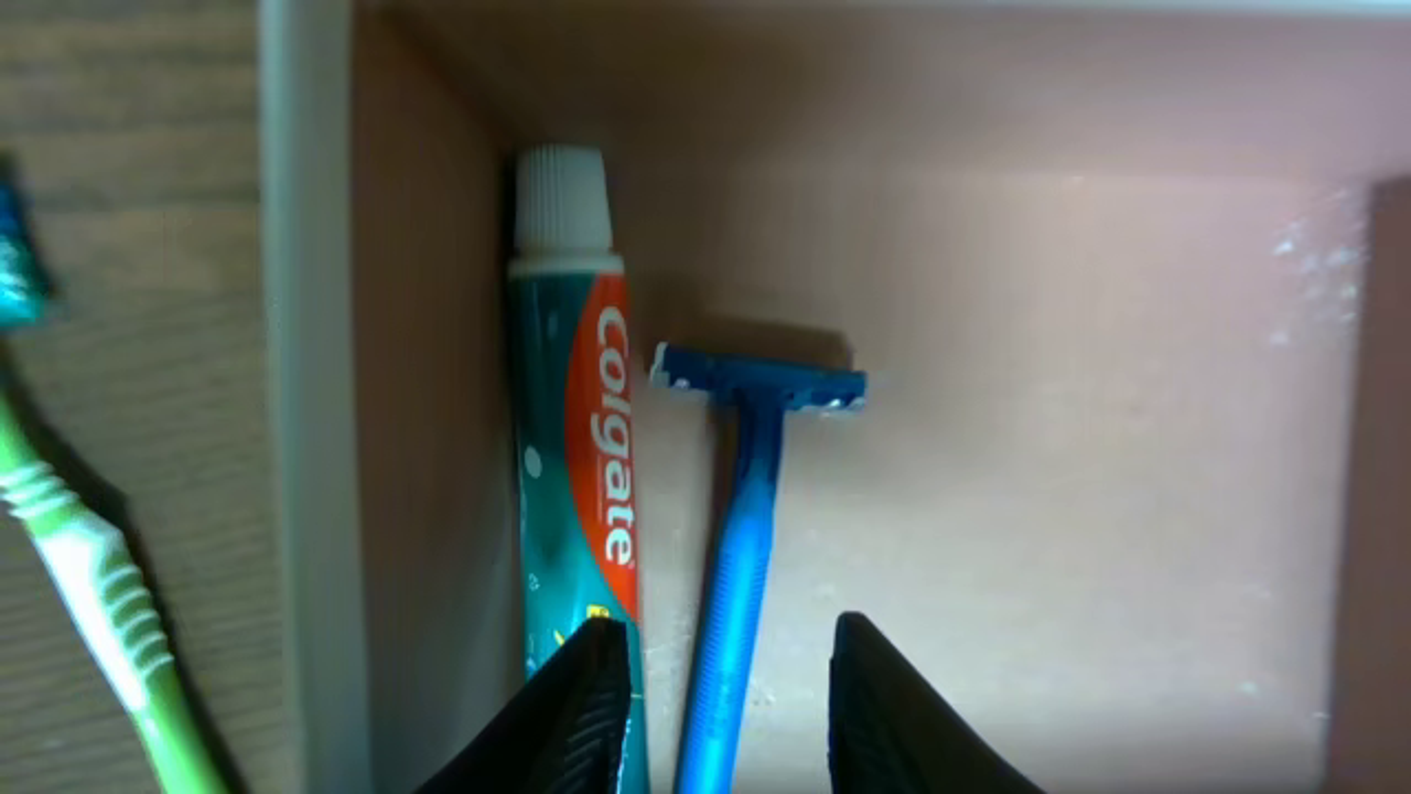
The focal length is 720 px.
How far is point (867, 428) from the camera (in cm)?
15.3
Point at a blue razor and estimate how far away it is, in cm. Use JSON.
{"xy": [766, 387], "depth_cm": 14.2}
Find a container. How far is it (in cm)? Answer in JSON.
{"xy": [1065, 197], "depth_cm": 15.2}
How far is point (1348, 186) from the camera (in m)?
0.156
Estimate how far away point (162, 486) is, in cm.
14.2
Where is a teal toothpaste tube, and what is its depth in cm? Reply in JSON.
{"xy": [569, 371], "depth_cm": 12.2}
